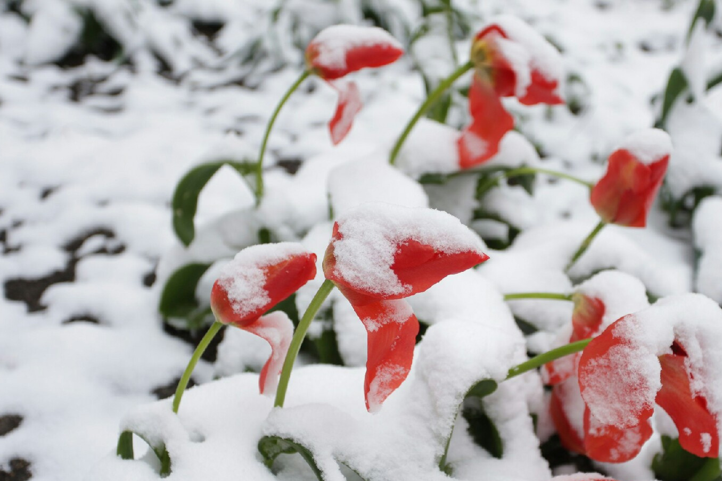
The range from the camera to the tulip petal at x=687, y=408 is 299 mm.
